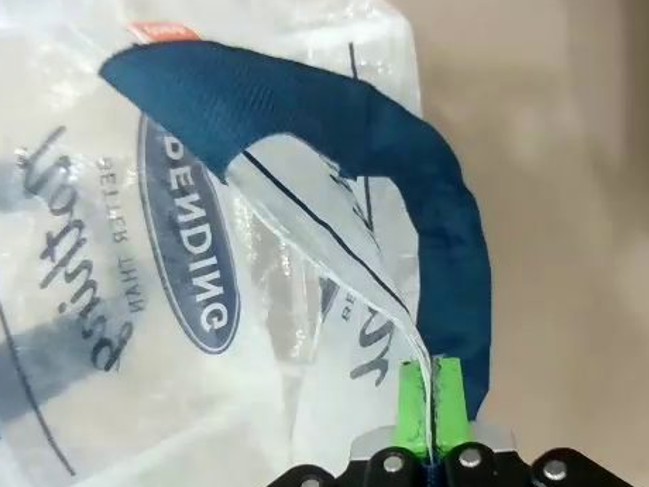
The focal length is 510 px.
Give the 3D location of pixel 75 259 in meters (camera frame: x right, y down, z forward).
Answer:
(-0.133, 0.007, 0.251)

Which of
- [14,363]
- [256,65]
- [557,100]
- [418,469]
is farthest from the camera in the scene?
[557,100]

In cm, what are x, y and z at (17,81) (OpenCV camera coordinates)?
(-16.4, -8.9, 23.0)

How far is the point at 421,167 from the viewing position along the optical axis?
0.168 m

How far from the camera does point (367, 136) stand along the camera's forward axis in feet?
0.510

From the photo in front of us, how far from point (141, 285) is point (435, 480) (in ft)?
0.707

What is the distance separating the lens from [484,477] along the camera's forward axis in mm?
87

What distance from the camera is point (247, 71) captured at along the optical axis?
12.7cm

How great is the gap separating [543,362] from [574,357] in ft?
0.076

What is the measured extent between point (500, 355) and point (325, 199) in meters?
0.253

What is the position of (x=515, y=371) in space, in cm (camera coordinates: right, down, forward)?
(13.6, 9.0, 33.8)

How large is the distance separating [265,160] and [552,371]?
29.2 centimetres

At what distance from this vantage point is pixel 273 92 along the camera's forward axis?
0.131 m

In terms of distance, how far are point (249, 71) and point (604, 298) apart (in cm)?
29.2

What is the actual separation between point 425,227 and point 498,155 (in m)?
0.171

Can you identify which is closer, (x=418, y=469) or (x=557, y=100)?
(x=418, y=469)

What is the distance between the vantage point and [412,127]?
16.6cm

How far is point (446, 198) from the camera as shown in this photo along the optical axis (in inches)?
6.86

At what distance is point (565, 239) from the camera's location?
1.028 ft

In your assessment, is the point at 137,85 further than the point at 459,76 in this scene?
No

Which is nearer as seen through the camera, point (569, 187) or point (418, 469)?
point (418, 469)

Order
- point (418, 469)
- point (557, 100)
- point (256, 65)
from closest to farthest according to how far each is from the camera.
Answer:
point (418, 469), point (256, 65), point (557, 100)

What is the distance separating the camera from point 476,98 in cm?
31.2
